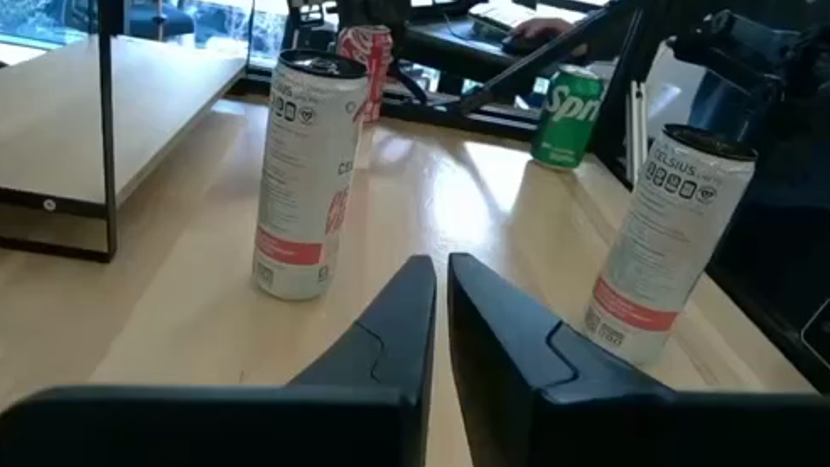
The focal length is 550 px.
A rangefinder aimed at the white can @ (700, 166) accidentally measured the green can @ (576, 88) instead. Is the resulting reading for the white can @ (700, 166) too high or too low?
too high
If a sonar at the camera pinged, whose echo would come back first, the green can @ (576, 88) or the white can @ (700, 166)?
the white can
